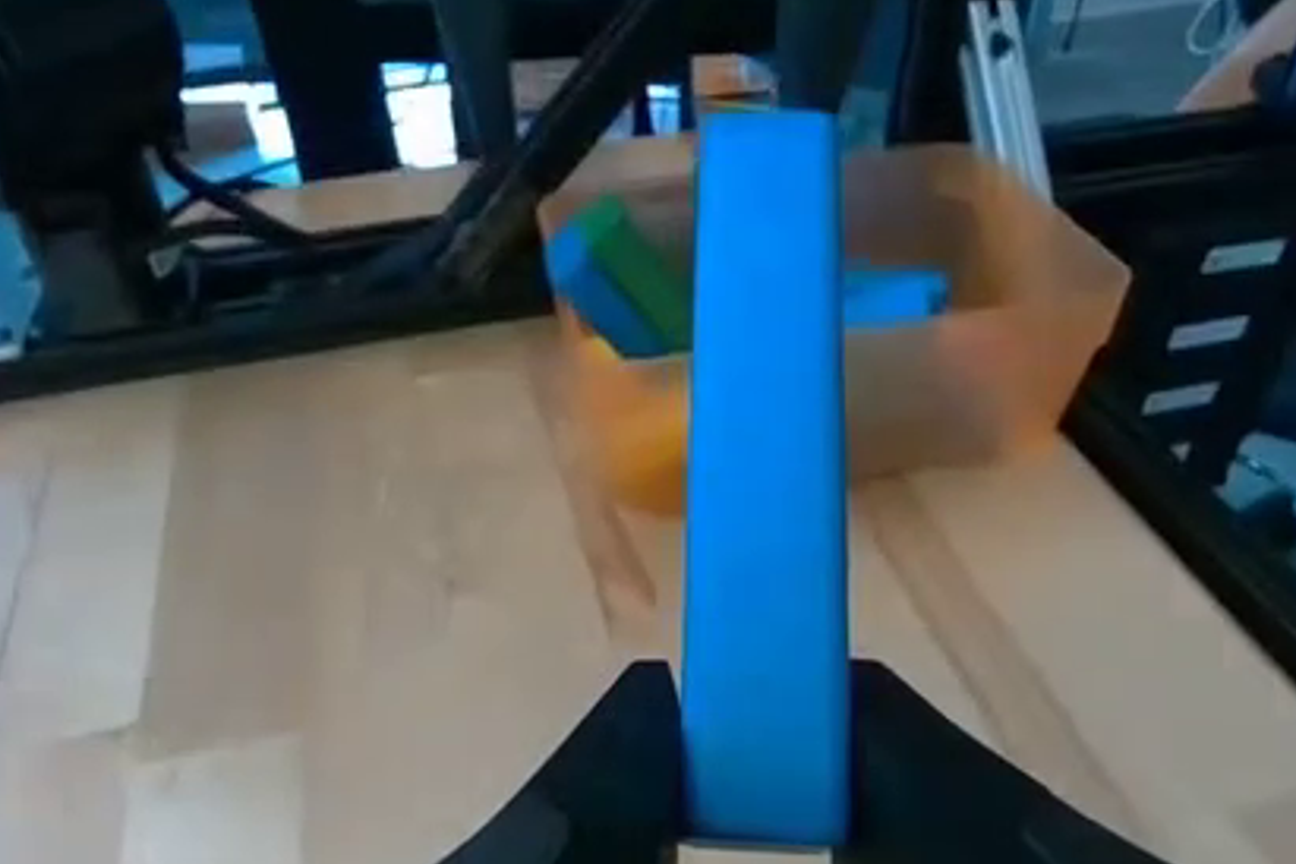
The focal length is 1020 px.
Prompt: What's the distance from my viewpoint to the long blue block at (761, 465) in cm? A rough figure will do.
Response: 10

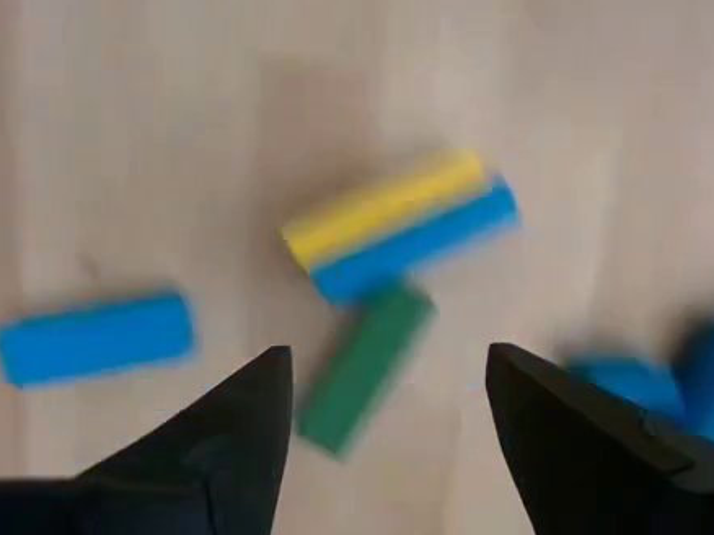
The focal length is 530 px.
Prompt: What's the distance from my viewpoint to the green block at (362, 366) in cm? A rough figure will do.
Response: 20

